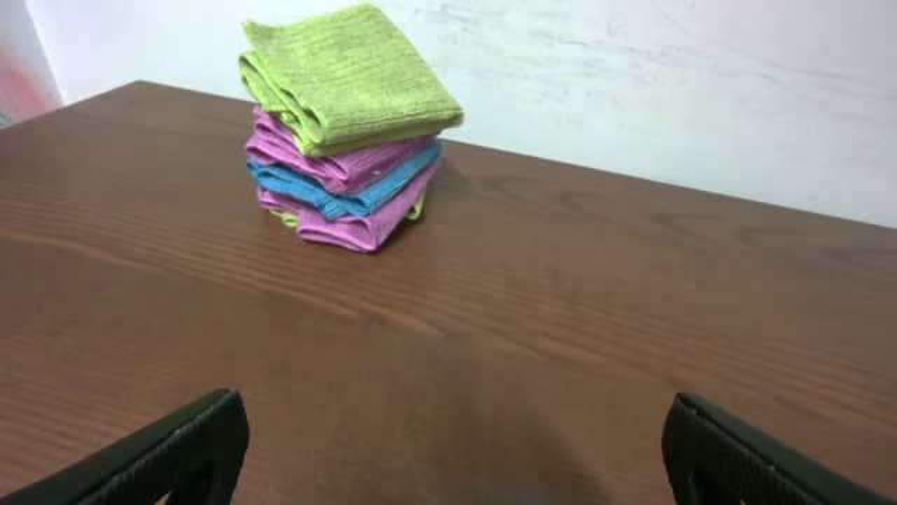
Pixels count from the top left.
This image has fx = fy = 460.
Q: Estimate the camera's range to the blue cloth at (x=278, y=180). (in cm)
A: About 37.1 cm.
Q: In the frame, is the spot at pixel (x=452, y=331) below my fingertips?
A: No.
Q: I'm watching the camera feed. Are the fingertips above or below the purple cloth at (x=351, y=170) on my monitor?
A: Below.
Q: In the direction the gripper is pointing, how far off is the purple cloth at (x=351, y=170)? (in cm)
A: About 26.3 cm.
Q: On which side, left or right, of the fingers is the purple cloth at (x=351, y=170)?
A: Left.
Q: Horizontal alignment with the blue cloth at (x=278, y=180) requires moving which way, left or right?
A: Left.
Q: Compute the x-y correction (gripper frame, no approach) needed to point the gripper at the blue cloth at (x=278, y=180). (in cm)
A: 14.3 cm to the left, then 3.7 cm down.
